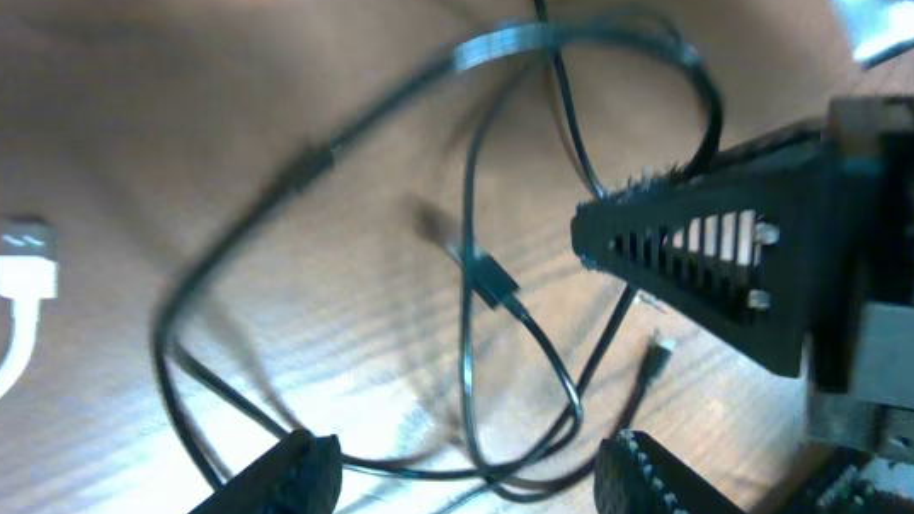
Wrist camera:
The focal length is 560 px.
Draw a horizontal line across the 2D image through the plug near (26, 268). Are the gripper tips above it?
No
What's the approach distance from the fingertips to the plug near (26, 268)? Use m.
0.102
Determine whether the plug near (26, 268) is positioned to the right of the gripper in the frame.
No
